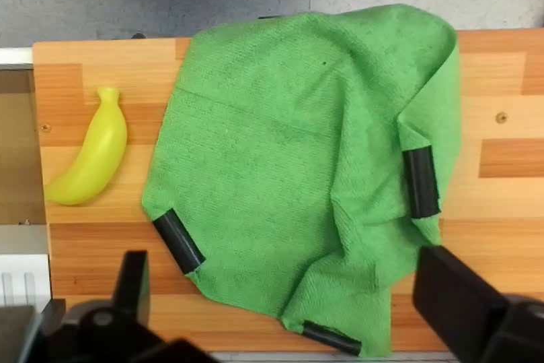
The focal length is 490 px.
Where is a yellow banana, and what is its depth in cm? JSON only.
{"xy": [93, 151], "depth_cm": 34.8}
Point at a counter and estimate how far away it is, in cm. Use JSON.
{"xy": [503, 191], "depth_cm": 35.9}
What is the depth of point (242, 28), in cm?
34.6
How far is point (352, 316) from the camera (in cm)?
36.2
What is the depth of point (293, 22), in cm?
33.9
